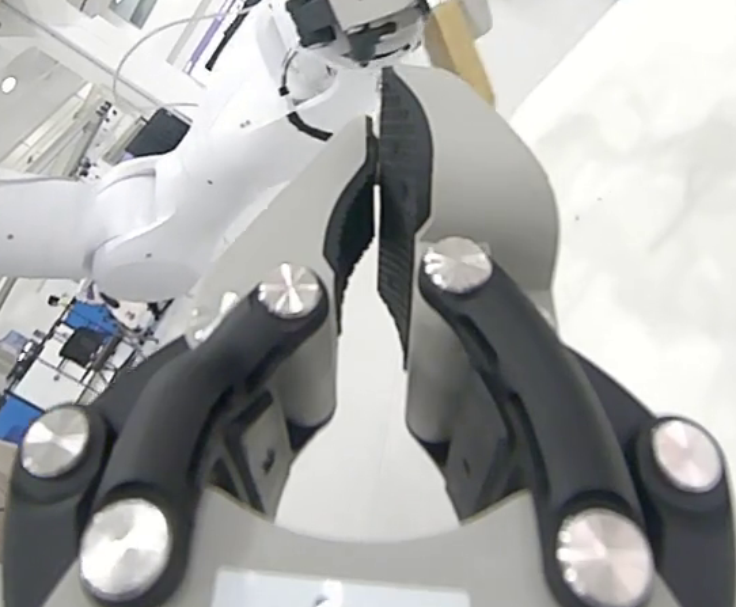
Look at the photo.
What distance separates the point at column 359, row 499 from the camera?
0.532 m.

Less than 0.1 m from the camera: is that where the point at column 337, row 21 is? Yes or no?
No

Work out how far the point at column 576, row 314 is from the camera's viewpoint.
Roughly 0.394 m.

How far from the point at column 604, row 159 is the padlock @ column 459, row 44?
Around 0.270 m.

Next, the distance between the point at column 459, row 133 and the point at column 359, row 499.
0.459 m or so.

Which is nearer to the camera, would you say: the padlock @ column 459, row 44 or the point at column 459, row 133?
Going with the point at column 459, row 133.

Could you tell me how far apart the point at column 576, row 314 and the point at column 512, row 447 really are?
Roughly 0.331 m.

